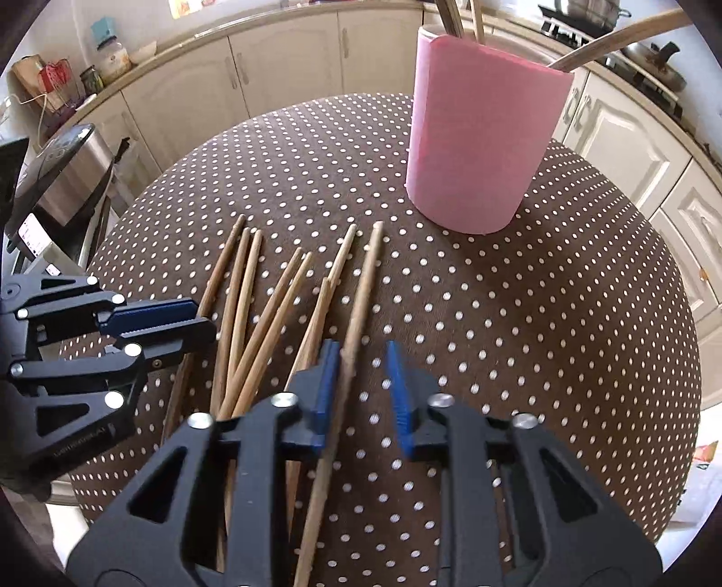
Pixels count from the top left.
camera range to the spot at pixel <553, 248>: 16cm
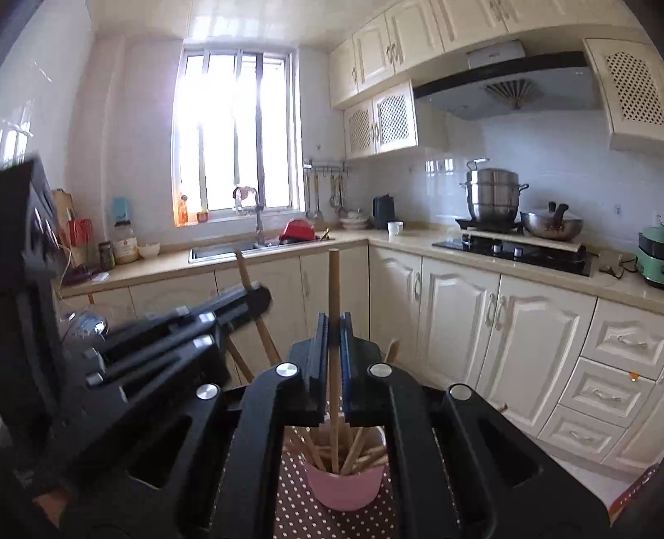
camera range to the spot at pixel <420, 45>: 91cm
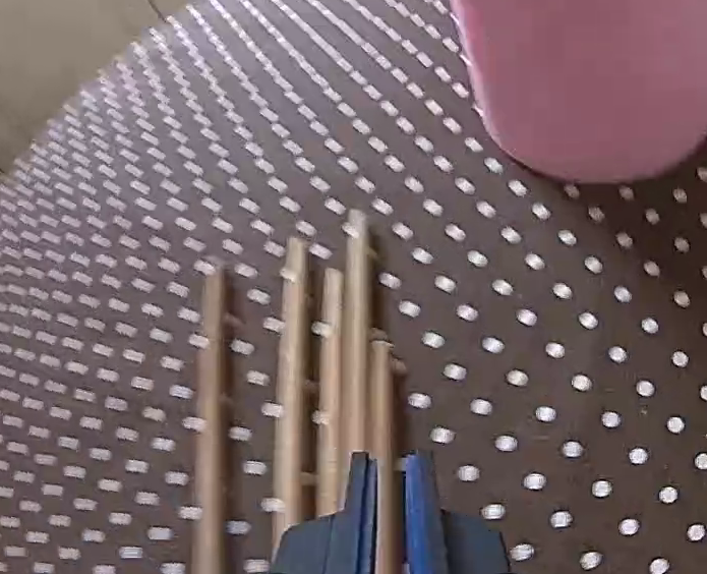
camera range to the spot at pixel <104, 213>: 26cm
